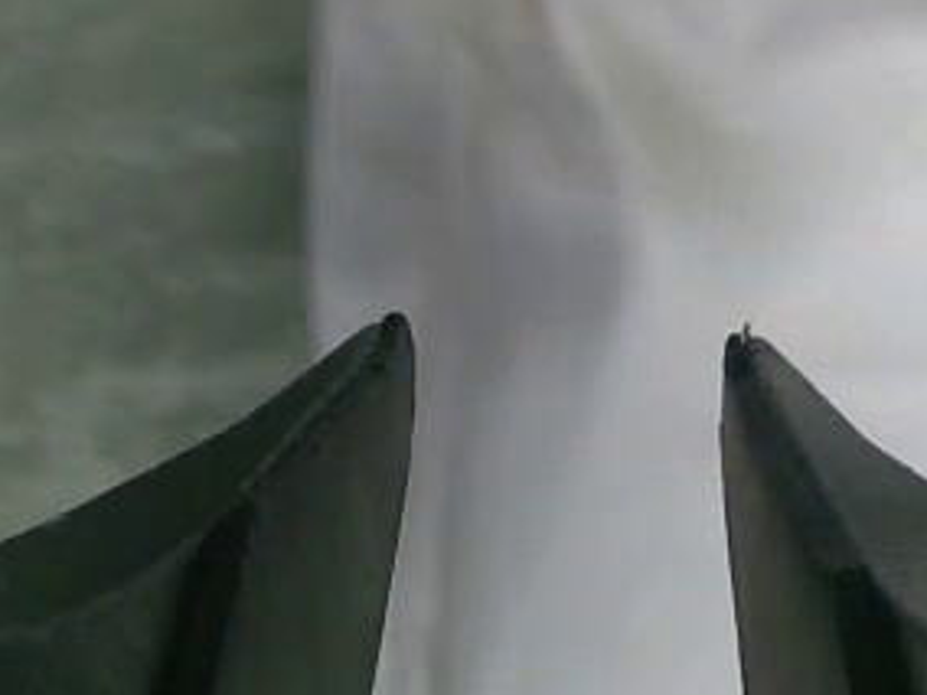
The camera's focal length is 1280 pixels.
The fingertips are 7.1 cm off the counter.
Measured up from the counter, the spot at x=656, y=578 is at 1.5 cm.
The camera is 18.9 cm above the counter.
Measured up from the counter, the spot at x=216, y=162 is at 0.0 cm.
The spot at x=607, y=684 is 1.6 cm above the counter.
